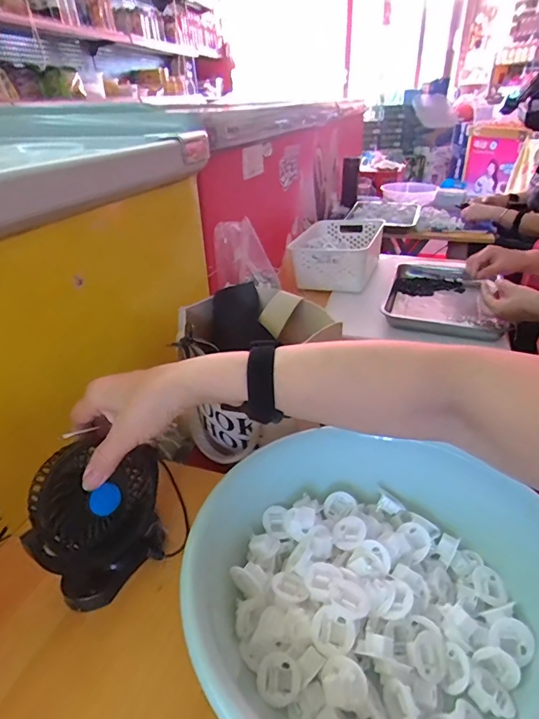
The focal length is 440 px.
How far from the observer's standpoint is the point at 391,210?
5.415 ft

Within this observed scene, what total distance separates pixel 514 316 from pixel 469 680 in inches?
26.51

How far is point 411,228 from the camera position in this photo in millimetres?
1556

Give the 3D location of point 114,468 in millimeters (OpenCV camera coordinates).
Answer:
(-132, 93, 375)

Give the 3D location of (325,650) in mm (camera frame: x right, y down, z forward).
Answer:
(42, 216, 326)

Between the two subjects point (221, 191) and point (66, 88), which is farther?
point (66, 88)

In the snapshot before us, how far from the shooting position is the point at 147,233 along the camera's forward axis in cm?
80.4

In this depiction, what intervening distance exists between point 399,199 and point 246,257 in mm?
1213

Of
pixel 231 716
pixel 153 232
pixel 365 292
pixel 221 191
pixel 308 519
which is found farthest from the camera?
pixel 365 292

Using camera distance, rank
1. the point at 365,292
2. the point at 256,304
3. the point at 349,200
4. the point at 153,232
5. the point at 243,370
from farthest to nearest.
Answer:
the point at 349,200 → the point at 365,292 → the point at 153,232 → the point at 256,304 → the point at 243,370

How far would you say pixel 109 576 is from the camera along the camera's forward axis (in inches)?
16.42

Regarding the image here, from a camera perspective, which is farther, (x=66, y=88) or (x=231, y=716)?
(x=66, y=88)

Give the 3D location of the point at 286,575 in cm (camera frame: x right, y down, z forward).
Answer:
(1.5, 18.6, 37.9)

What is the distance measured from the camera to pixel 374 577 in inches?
14.56

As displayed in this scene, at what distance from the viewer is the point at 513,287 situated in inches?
31.46

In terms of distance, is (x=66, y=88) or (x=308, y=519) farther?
(x=66, y=88)

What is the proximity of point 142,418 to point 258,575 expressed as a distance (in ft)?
0.53

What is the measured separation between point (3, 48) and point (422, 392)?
8.794ft

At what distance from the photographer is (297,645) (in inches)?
13.20

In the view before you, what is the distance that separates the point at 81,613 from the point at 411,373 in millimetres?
361

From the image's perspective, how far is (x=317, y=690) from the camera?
32.1cm

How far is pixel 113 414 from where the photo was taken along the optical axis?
0.37 m

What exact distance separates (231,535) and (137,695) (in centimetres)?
13.9
